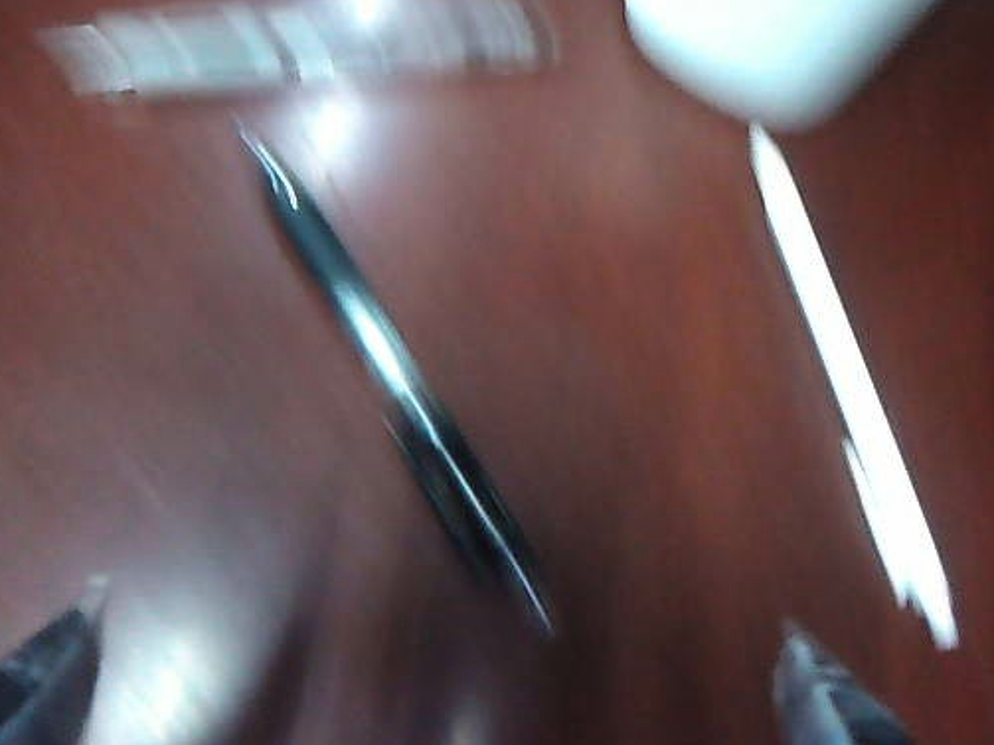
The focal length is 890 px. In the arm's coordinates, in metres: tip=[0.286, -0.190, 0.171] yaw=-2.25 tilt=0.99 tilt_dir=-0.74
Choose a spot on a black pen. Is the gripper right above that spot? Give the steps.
Black pen: pixel (398, 386)
Going straight down, the gripper lands at: (424, 720)
Offset right in the image ~ -0.012 m
Offset up in the image ~ 0.077 m
Image right, in the arm's axes = (cos(yaw), sin(yaw)) = (cos(-2.25), sin(-2.25)) = (-0.628, -0.778)
Image up, in the arm's axes = (-sin(yaw), cos(yaw)) = (0.778, -0.628)
Move = offset right * image right + offset up * image up = -0.012 * (-0.628, -0.778) + 0.077 * (0.778, -0.628) = (0.067, -0.039) m
Target = tip + move = (0.286, -0.190) + (0.067, -0.039) = (0.353, -0.229) m
Distance to move = sqrt(0.067**2 + (-0.039)**2) = 0.078 m
Lined up (within 0.02 m)? 0.078 >= 0.02, so no
